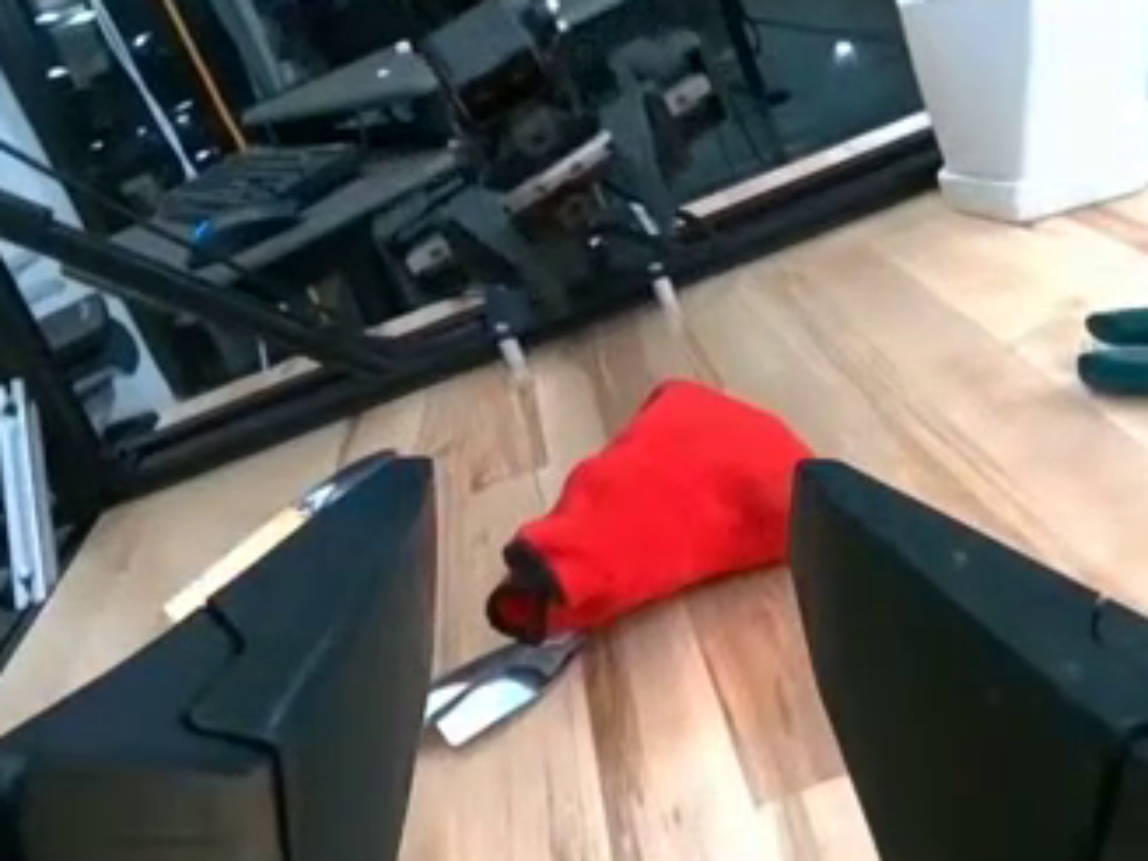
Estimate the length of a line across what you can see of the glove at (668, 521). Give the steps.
Physical size ≈ 12.2 cm
Opposite edges: (545, 640), (775, 420)
Size in the image = √((775 − 545)² + (640 − 420)²) = 318 px
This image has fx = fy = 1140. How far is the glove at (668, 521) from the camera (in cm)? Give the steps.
Distance = focal length × physical size ÷ size in the image = 1140 × 12.2 ÷ 318 = 43.7 cm
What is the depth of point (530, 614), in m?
0.414
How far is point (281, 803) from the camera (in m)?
0.058
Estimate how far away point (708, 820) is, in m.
0.331
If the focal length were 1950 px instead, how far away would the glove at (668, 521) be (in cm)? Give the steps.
Distance = focal length × physical size ÷ size in the image = 1950 × 12.2 ÷ 318 = 74.8 cm
